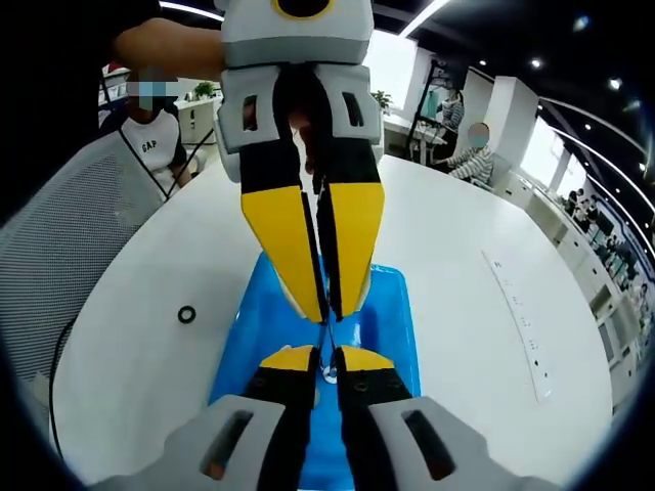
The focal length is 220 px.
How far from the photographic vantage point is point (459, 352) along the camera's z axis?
0.182 m

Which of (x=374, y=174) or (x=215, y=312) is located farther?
(x=215, y=312)

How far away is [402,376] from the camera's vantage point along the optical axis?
0.124 metres

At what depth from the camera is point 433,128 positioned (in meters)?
1.641

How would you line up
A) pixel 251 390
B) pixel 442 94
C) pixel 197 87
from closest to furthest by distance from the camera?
pixel 251 390 → pixel 442 94 → pixel 197 87

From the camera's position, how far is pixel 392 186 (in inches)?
18.02

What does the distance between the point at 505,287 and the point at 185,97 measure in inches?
166.23

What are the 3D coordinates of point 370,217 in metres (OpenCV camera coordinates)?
(0.015, -0.012, 0.075)

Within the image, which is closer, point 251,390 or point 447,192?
point 251,390

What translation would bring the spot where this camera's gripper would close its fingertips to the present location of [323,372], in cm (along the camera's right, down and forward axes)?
(-0.8, 3.4, 2.4)

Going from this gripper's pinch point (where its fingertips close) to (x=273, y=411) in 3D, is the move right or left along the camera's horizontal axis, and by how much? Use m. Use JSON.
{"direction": "left", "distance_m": 0.021}

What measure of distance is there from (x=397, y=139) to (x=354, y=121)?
2700 millimetres

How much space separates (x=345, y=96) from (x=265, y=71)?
0.045 m

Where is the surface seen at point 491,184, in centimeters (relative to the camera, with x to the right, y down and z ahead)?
(155.7, -63.0, 157.6)

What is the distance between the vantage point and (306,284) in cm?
6.8

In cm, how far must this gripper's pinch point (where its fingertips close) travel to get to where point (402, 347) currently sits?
5.1

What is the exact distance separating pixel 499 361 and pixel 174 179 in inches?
41.59

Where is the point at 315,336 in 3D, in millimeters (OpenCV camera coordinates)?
(-12, 75, 178)

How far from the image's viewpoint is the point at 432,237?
0.332 m

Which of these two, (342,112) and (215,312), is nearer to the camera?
(342,112)

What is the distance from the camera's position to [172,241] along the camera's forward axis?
8.86 inches

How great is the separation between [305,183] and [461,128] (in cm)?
216.0

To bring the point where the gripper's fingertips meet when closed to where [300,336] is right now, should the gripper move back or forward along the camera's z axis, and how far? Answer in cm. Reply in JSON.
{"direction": "forward", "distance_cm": 4.9}

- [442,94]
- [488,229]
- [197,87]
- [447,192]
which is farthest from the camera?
[197,87]

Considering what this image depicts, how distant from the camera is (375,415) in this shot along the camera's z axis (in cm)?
4.9

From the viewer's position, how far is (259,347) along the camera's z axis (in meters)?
0.159

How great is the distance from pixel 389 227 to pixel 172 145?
812 millimetres
